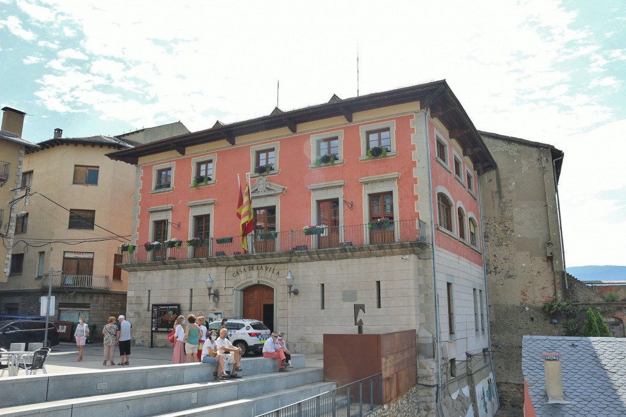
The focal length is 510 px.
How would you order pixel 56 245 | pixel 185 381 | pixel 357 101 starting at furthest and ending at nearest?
pixel 56 245 > pixel 357 101 > pixel 185 381

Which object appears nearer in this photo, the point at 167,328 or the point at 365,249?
the point at 365,249

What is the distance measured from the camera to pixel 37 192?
3491cm

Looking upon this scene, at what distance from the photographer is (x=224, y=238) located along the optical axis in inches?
950

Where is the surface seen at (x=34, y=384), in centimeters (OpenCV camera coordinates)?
(-494, 312, 912)

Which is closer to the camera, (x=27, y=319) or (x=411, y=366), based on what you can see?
(x=411, y=366)

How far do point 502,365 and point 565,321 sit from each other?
14.1 ft

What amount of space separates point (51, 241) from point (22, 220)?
4319 mm

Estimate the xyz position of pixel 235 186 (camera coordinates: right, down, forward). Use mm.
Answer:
(-3742, -1080, 24891)

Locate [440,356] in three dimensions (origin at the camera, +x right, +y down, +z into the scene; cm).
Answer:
(479, 555, 1933)

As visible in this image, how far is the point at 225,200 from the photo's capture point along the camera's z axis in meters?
25.0

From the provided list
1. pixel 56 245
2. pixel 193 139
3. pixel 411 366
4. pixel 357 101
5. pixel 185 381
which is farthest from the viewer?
pixel 56 245

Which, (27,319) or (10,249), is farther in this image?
(10,249)

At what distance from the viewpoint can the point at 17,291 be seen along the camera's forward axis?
34.0m

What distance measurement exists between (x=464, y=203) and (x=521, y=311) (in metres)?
7.57

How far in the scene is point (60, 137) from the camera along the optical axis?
1483 inches

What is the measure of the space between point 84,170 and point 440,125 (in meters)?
23.9

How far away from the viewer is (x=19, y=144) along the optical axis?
28969mm

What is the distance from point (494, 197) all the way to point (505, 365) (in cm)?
967

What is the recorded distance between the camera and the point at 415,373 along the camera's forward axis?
60.7 ft

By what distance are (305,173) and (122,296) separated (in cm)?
1817

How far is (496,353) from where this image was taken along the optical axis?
96.0 feet

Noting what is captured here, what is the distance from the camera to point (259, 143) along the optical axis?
2464cm
